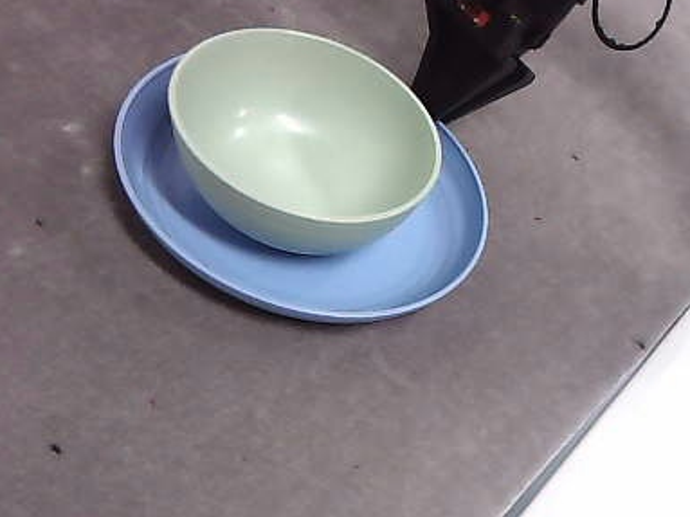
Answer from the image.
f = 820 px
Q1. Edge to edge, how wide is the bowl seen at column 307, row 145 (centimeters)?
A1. 13.3

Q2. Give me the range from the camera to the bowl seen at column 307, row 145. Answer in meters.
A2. 0.470

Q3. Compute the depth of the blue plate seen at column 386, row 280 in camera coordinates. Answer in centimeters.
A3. 44.8

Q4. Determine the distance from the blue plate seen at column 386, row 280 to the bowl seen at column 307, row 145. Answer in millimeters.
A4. 95

